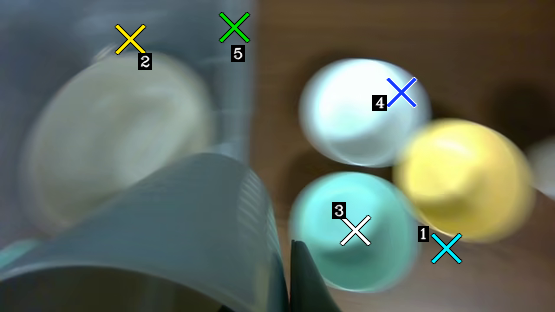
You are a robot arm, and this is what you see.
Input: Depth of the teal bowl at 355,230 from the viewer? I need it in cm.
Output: approx. 33 cm
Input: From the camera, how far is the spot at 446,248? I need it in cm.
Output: approx. 32 cm
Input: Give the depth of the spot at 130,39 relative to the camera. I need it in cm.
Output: approx. 33 cm
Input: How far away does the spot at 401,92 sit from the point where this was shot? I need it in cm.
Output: approx. 33 cm
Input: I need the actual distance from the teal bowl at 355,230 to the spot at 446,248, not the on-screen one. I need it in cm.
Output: approx. 10 cm
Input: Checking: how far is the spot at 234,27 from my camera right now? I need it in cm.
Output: approx. 37 cm
